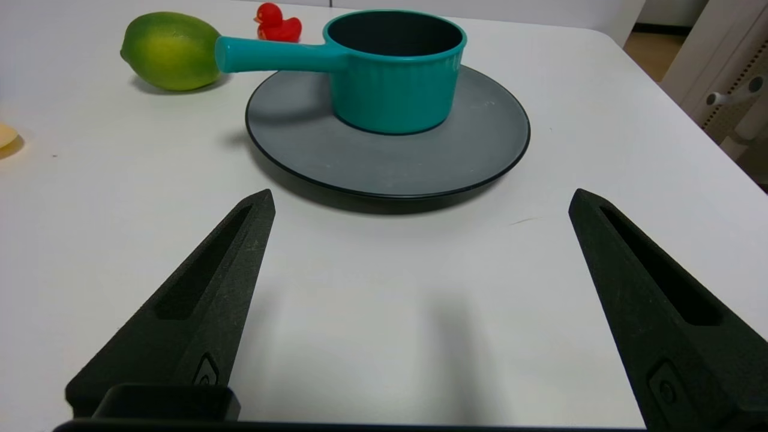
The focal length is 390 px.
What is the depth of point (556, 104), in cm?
39.3
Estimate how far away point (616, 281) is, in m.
0.100
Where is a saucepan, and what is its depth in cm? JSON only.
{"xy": [393, 98], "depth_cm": 29.3}
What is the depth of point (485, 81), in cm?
36.0
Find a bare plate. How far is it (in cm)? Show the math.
Location: (438, 162)
Endpoints: (251, 137), (529, 130)
Size in pixels = sqrt((529 - 251)^2 + (137 - 130)^2) = 278 px
Actual size ≈ 20.7 cm
Distance from the camera = focal length * actual size / size in pixels = 390 * 20.7 / 278 = 29.0 cm
